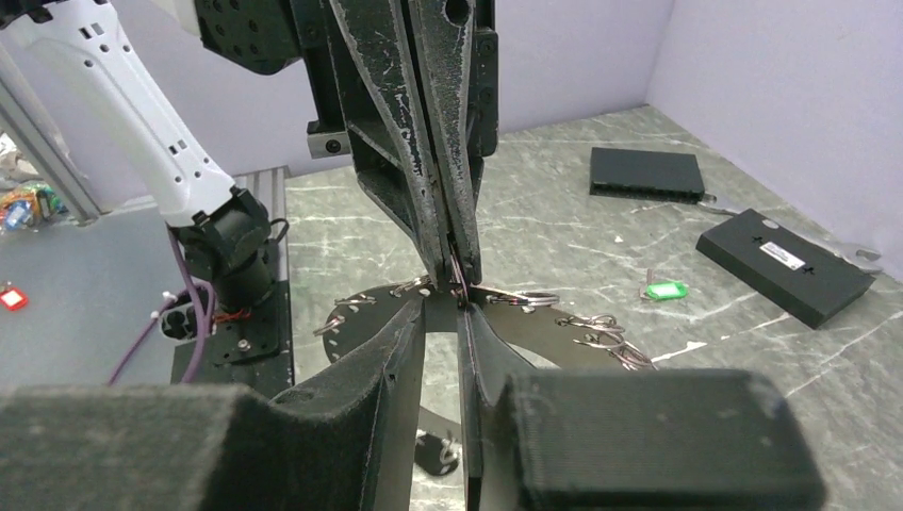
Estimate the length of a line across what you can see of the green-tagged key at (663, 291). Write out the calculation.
Actual size ≈ 4.9 cm
Opposite edges: (646, 291), (687, 291)
Size in the image = 687 - 646 = 41 px
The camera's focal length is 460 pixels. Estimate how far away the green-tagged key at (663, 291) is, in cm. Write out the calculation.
Distance = focal length × actual size / size in the image = 460 × 4.9 / 41 = 55.0 cm
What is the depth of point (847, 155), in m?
0.58
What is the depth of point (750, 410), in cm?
3.2
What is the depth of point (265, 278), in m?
0.55
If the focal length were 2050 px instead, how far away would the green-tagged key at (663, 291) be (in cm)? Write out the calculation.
Distance = focal length × actual size / size in the image = 2050 × 4.9 / 41 = 245.0 cm
